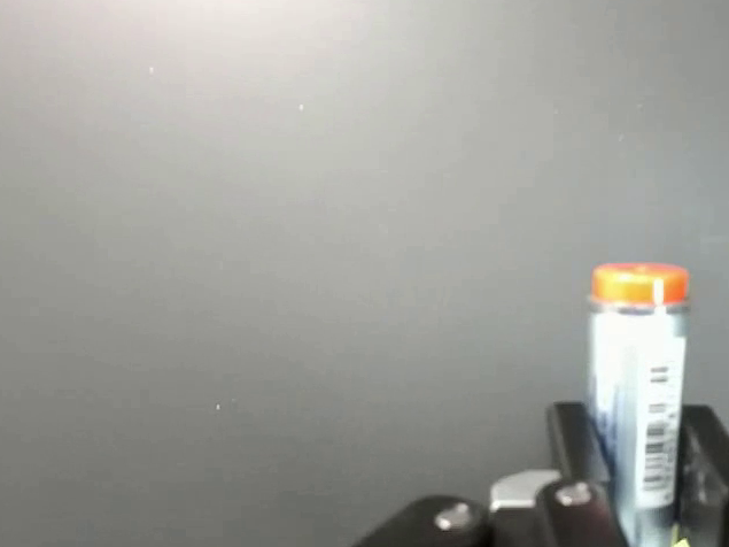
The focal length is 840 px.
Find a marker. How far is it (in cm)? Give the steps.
Pixel: (641, 291)
Opposite edges: (594, 422), (679, 427)
Span in pixels = sqrt((679 - 594)^2 + (427 - 422)^2) = 85 px
Actual span: about 1.6 cm
Depth = focal length * actual span / span in pixels = 840 * 1.6 / 85 = 15.8 cm
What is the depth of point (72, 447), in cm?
37.5
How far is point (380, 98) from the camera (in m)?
0.355
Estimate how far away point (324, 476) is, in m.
0.359
